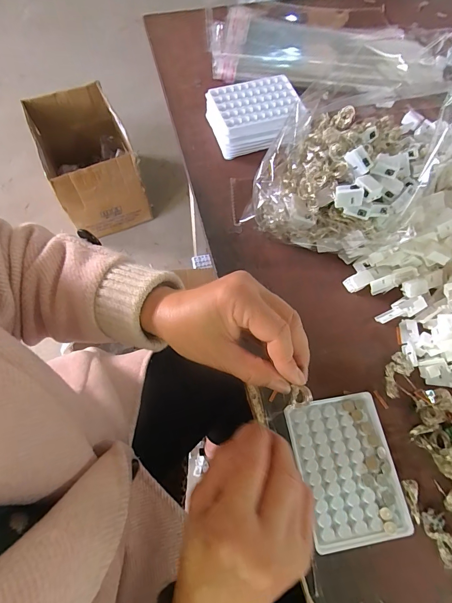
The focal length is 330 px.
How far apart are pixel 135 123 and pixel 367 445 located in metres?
1.725

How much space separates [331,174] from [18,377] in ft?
1.134

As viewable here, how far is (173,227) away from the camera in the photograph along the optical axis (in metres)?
1.283

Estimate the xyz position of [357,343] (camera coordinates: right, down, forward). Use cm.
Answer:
(15.5, 4.9, 39.0)

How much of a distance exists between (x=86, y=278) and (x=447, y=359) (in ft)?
1.246

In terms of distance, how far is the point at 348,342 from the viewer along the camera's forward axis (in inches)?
15.29

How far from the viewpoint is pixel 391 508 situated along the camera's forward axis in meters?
0.310

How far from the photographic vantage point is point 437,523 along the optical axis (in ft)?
1.030

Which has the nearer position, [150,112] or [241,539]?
[241,539]

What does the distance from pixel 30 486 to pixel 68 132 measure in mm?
1319

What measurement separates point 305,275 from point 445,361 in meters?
0.180

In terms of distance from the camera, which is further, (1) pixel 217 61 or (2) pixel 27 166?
(2) pixel 27 166

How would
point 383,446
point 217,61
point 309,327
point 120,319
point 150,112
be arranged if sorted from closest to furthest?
point 120,319 → point 383,446 → point 309,327 → point 217,61 → point 150,112

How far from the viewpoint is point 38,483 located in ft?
0.722

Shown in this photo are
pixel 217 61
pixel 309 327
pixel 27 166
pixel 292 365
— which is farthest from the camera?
pixel 27 166

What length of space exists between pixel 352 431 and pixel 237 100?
459 millimetres

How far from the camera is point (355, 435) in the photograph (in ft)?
1.119

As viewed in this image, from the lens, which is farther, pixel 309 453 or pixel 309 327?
pixel 309 327

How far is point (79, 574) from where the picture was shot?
0.617ft

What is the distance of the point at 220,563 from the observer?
0.187 metres

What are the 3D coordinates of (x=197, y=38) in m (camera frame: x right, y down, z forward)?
(-0.049, -0.450, 0.568)

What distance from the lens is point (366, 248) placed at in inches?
15.78

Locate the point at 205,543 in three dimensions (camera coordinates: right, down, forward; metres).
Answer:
(-0.012, 0.144, 0.198)
